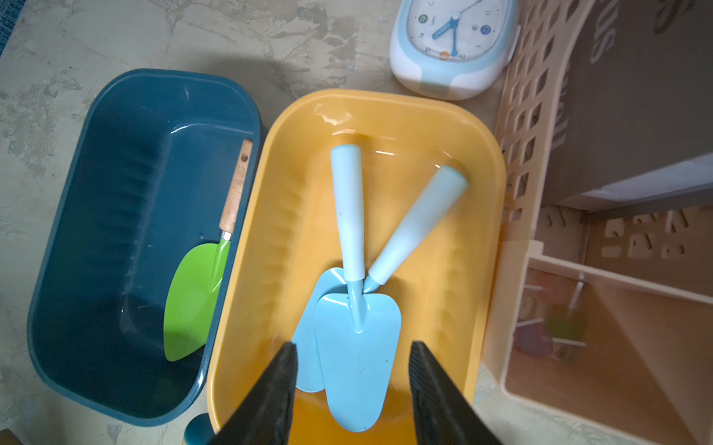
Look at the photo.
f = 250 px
If the end effector should aim straight at the pale blue handle located at x=446, y=186, what in-plane move is needed (centimetres)?
Shift 7.0 centimetres right and 2.5 centimetres up.
To line the hand up with the yellow box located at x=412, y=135, how far left or right, and how far up or down (centimetres)?
Shift 4.7 centimetres right and 5.5 centimetres up.
What distance along the pointing axis separates the jaws from the yellow box (centimetres)?
About 15.1 centimetres along the axis.
Tell me how far into the scene the pale blue handle located at x=446, y=186 sits, measured from the camera. (in centimetres)
Around 19.0 centimetres.
